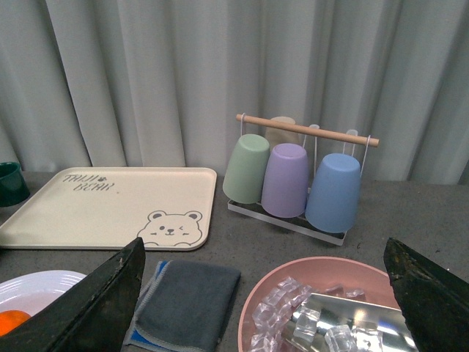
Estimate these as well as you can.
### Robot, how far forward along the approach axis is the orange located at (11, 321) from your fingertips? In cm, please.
13.1 cm

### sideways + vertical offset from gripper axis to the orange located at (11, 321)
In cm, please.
26.7 cm to the left / 24.1 cm down

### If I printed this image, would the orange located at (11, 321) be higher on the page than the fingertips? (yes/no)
No

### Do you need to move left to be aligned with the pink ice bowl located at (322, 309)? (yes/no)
No

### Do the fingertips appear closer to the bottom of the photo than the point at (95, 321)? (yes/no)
No

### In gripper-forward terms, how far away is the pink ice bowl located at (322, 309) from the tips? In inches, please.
4.9 in

